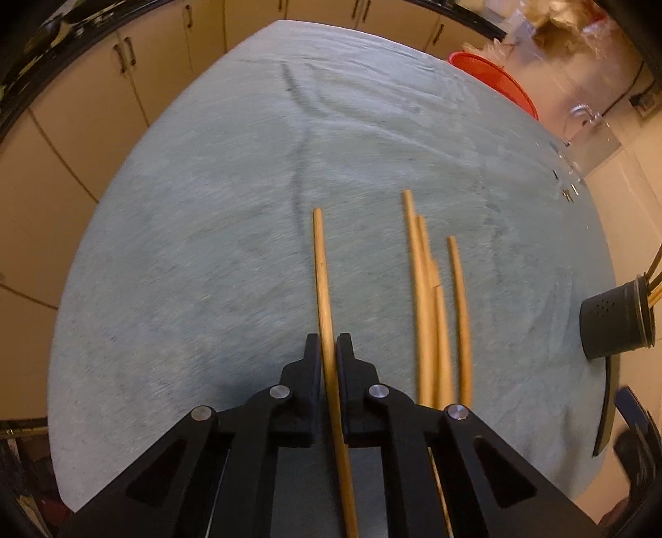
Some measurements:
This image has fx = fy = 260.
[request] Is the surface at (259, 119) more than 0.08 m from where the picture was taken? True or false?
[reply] True.
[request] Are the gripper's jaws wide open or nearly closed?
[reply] They are nearly closed, with only a narrow gap between the tips.
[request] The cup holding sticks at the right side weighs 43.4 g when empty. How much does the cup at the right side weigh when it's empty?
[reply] 43.4 g
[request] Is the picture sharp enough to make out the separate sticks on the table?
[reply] Yes, the sticks are clear enough to tell apart.
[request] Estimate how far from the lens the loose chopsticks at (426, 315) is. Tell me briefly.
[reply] Looks like 0.139 m.
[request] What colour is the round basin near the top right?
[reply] Red, slightly orange
